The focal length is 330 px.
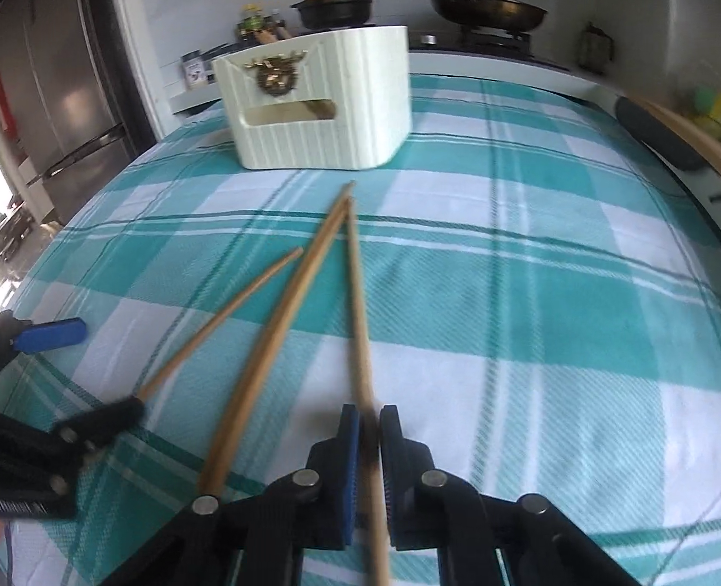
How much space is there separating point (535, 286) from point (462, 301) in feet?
0.15

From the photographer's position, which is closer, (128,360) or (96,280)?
(128,360)

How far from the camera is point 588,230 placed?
19.1 centimetres

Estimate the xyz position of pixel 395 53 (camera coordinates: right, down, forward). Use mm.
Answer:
(28, -208, 224)

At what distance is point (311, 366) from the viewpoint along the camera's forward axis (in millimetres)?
144

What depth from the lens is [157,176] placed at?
361mm

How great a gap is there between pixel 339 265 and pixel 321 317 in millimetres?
38

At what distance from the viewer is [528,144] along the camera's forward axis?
294 mm

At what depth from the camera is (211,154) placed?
0.37m

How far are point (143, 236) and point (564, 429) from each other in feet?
1.12

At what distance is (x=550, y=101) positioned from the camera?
0.44m

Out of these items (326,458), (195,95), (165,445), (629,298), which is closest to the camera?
(326,458)

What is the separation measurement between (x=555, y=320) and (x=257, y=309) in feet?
0.52

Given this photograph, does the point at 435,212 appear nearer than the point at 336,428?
No

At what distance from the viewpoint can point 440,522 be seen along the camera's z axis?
2.42 inches

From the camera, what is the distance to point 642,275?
15.8 cm

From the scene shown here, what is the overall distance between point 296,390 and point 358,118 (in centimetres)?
20.5

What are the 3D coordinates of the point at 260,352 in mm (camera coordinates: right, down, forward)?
(-48, 28, 148)

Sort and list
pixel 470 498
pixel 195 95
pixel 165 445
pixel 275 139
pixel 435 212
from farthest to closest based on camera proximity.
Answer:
pixel 195 95, pixel 275 139, pixel 435 212, pixel 165 445, pixel 470 498

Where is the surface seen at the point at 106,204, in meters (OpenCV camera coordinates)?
(-0.359, -0.137, 0.347)

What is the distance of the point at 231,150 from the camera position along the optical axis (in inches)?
14.20

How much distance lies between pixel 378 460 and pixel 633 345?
14.5 cm
